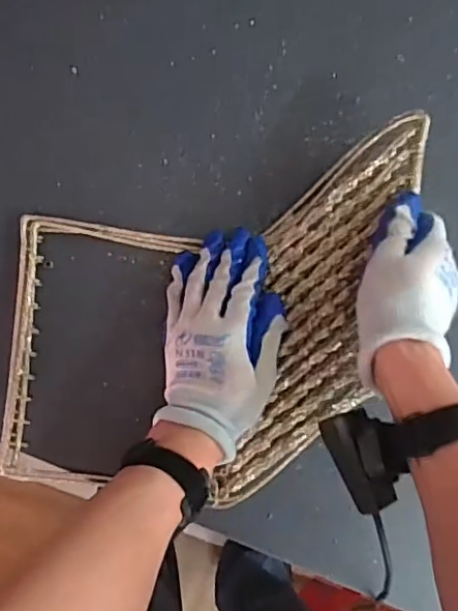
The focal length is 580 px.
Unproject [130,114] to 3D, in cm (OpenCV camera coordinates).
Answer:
(-8.4, -16.3, 49.7)

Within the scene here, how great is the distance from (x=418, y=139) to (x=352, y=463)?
0.820ft

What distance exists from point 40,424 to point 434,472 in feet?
1.03

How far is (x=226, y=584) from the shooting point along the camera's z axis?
43.80 inches

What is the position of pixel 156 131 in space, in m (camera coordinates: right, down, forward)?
(-0.062, -0.148, 0.496)

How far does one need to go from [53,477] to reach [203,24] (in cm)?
40.7

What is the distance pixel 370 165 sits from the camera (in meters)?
0.46

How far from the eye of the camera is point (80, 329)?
0.49 metres

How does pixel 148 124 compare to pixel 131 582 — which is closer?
pixel 131 582

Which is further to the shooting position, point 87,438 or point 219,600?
point 219,600

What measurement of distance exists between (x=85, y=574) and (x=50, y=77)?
15.65 inches

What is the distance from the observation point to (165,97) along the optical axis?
497 millimetres

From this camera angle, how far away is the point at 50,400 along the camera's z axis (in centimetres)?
48.9

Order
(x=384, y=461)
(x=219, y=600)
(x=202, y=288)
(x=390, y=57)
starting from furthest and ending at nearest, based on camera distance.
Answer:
(x=219, y=600)
(x=390, y=57)
(x=202, y=288)
(x=384, y=461)

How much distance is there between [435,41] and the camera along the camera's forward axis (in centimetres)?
51.6

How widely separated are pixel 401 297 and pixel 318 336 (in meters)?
0.09

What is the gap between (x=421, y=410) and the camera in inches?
15.17

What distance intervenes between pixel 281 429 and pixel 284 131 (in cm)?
25.3

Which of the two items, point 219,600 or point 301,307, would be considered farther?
point 219,600

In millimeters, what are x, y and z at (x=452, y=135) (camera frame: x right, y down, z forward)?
(192, -146, 519)

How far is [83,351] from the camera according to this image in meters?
0.49

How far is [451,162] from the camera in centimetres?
52.2

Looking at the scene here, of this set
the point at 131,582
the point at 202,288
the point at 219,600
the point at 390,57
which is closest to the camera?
the point at 131,582
